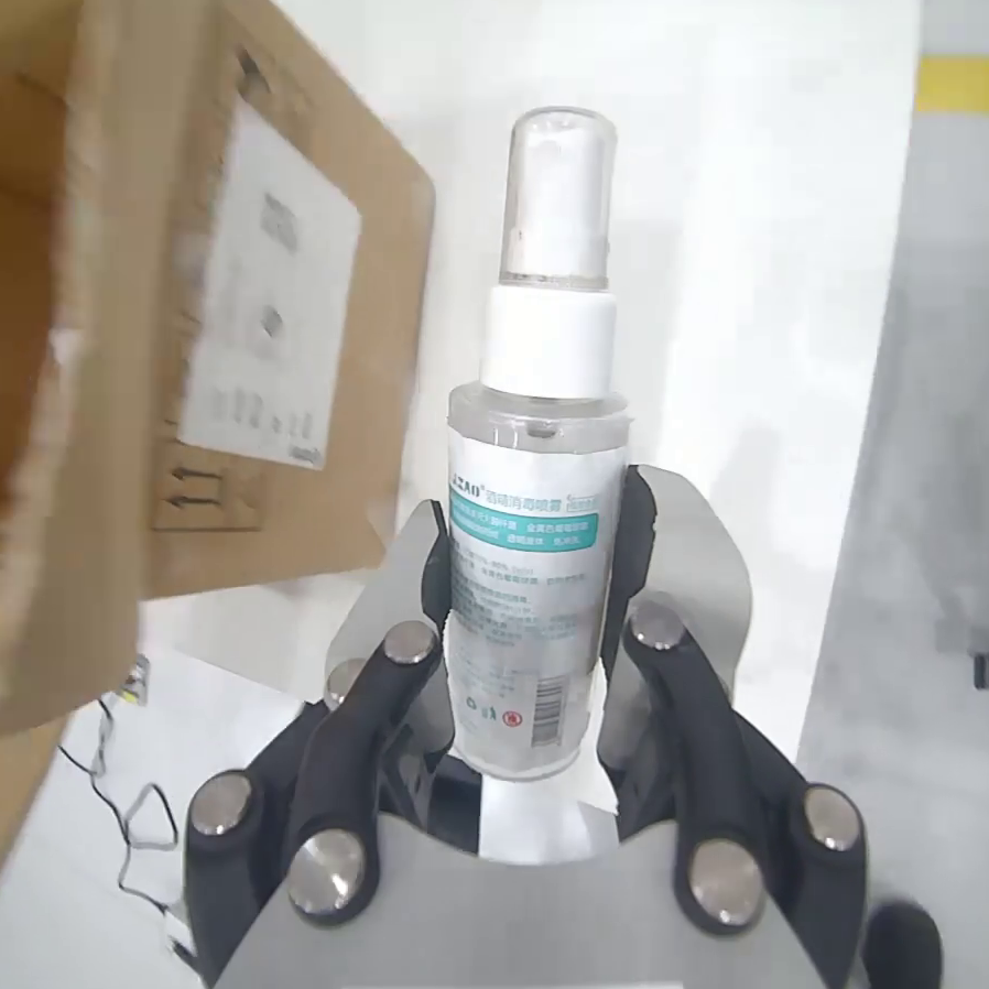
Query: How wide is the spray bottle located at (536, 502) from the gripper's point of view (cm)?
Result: 3.7 centimetres
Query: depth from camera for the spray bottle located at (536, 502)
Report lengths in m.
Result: 0.103 metres
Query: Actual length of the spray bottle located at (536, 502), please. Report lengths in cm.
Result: 14.4 centimetres
